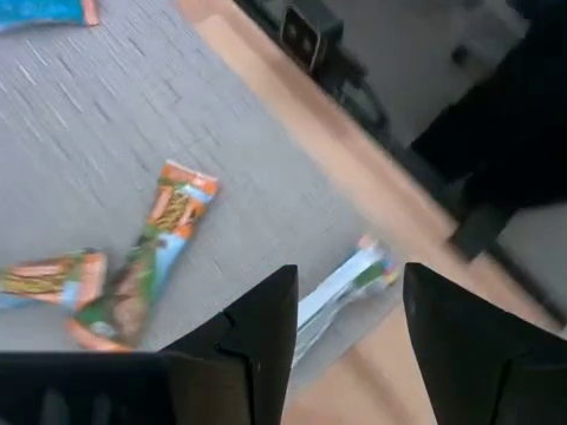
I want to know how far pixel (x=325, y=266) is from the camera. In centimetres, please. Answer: 29.0 cm
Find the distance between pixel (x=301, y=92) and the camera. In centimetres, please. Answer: 35.1 cm
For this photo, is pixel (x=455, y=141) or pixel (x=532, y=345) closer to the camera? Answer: pixel (x=532, y=345)
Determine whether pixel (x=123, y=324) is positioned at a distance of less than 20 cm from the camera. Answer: no
